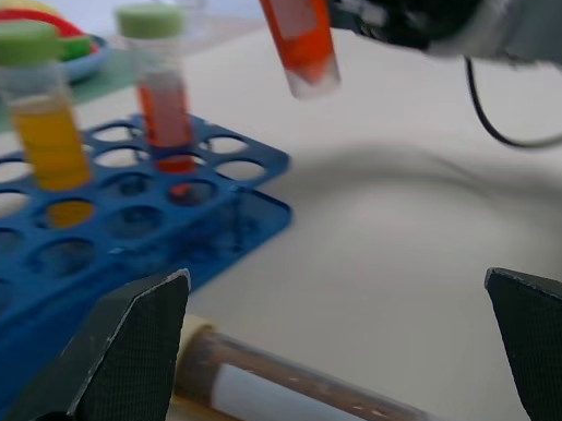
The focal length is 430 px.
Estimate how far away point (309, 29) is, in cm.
20.7
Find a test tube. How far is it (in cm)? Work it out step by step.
Pixel: (295, 8)
Edges: (275, 43), (330, 24)
Size in the image = √((330 − 275)² + (43 − 24)²) = 58 px
Actual size ≈ 2.8 cm
Depth = focal length × actual size / size in the image = 430 × 2.8 / 58 = 20.8 cm
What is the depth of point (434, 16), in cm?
21.5
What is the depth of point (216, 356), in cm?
16.5
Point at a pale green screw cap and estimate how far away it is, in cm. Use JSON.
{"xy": [11, 43], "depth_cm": 18.4}
